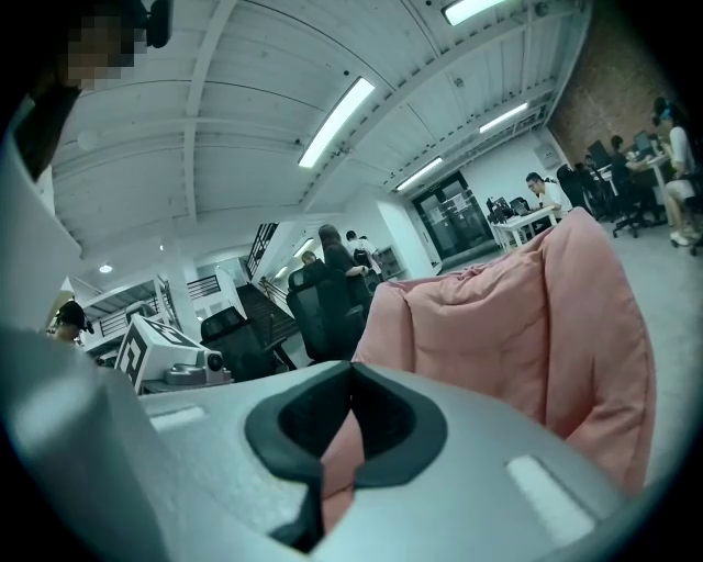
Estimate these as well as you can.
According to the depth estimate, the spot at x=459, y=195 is 410 centimetres from the camera.
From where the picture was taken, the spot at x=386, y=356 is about 46 centimetres away.
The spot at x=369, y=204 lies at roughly 359 centimetres from the camera.
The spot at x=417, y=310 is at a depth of 45 centimetres.
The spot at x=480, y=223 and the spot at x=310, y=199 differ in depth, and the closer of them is the spot at x=310, y=199.
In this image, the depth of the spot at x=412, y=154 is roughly 301 centimetres.
